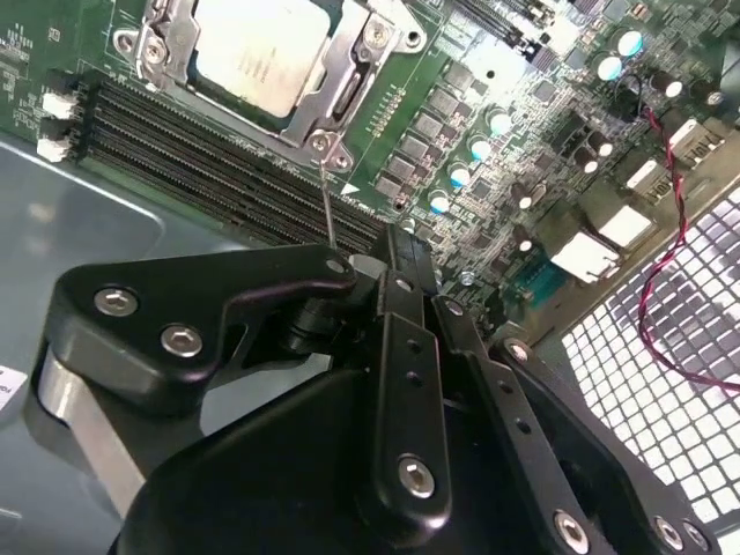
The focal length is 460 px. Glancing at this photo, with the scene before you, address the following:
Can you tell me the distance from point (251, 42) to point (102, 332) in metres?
0.136

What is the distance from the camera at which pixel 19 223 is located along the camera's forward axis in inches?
8.22

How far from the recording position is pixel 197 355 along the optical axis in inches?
2.82

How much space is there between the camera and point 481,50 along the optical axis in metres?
0.170

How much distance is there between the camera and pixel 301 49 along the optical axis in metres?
0.167

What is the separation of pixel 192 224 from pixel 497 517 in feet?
0.630

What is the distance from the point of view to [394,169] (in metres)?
0.193

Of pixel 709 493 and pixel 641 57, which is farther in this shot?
pixel 641 57

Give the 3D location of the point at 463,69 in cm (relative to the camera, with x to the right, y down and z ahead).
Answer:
(3.5, -7.6, 16.9)

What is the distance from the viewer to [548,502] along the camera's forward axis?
6.9 centimetres

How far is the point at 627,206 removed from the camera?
0.174 m

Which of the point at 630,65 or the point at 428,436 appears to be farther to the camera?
the point at 630,65

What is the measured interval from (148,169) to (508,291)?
0.182 m

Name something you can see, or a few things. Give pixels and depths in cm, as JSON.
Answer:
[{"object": "motherboard", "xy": [485, 105], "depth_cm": 18.2}]

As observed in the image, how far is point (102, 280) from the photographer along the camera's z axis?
0.248ft

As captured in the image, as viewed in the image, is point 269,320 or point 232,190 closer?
point 269,320

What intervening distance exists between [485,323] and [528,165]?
0.089 m

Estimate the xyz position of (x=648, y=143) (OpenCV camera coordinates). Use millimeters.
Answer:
(113, -52, 183)
